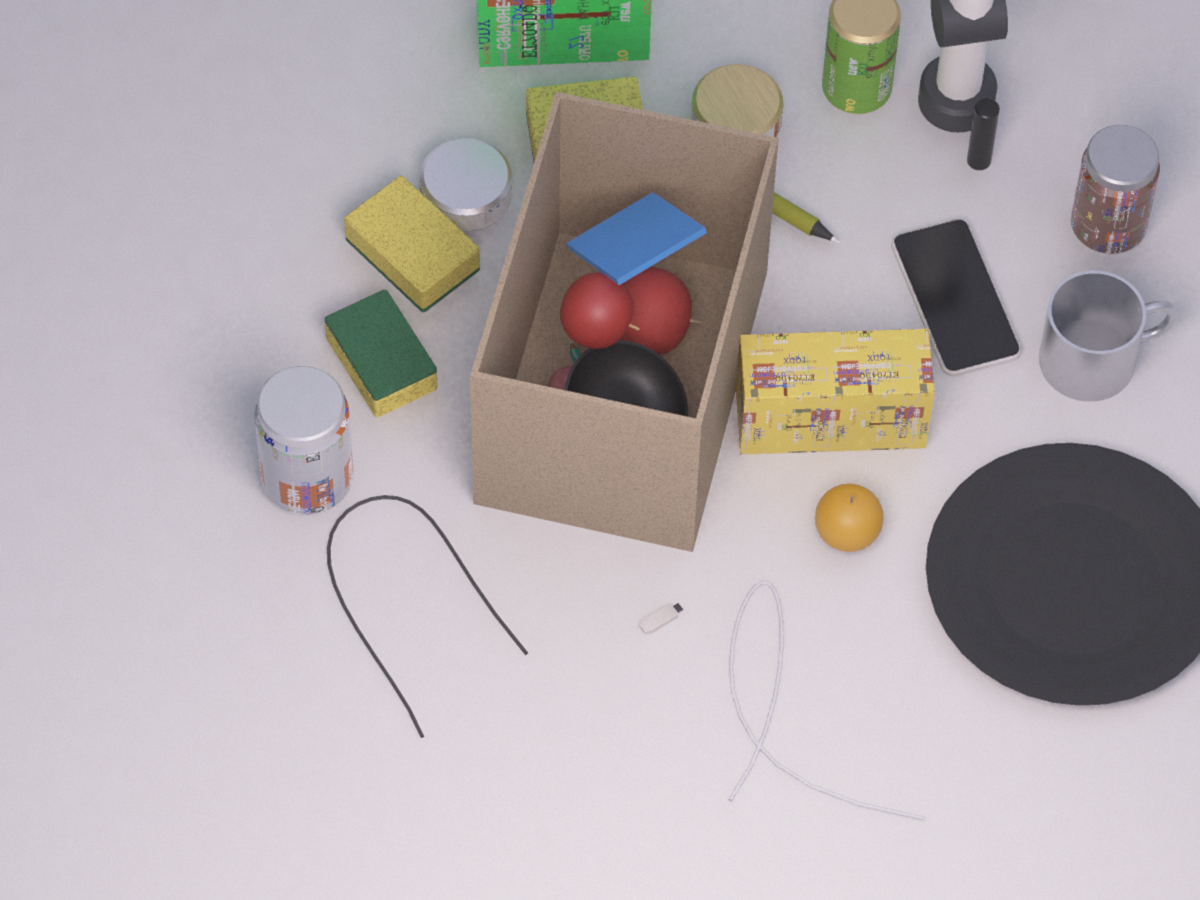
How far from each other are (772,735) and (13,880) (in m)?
0.658

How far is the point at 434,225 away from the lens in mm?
3993

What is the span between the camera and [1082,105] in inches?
161.97

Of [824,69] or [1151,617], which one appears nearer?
[1151,617]

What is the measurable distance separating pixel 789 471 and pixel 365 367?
0.389 m

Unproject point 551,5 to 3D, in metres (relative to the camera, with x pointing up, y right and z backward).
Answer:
(0.410, -0.045, -4.048)

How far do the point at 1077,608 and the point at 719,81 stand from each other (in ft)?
2.030

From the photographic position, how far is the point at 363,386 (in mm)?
3920

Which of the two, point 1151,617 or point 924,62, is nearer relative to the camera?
point 1151,617

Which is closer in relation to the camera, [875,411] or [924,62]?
[875,411]

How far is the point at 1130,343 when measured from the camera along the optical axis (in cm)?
388.6

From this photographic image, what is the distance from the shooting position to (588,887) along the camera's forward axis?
370.5 cm

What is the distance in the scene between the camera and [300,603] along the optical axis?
3838 millimetres

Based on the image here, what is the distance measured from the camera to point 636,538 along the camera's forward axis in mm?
3872

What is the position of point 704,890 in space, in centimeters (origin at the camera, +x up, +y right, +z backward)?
(-37.2, 8.8, -370.5)

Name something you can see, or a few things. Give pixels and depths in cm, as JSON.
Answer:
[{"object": "plug", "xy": [660, 618], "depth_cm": 382.6}, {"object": "can", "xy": [468, 182], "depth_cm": 402.0}]

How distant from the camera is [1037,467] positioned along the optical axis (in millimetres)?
3902

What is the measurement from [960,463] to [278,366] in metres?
0.619
